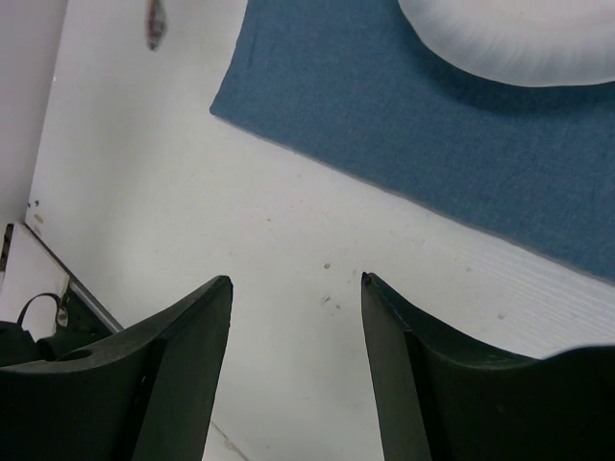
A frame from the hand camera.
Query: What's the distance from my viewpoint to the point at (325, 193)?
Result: 30.4 cm
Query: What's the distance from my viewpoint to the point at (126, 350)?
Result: 7.7 cm
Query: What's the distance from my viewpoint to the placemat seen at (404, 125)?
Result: 26.6 cm
